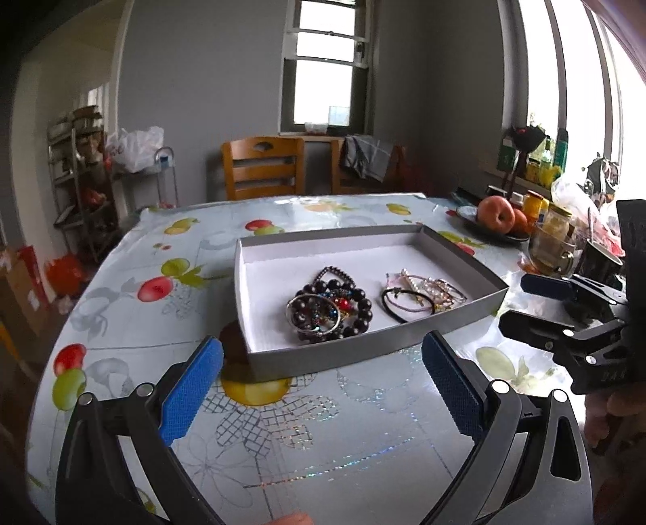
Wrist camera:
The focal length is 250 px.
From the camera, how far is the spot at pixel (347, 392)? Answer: 173 millimetres
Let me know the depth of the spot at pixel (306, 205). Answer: 563 millimetres
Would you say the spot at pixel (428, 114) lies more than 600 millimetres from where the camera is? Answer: yes
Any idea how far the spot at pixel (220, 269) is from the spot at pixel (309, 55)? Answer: 1433 millimetres
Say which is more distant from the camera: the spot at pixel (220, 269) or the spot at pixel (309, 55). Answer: the spot at pixel (309, 55)
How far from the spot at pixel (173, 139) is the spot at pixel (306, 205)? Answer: 992 millimetres
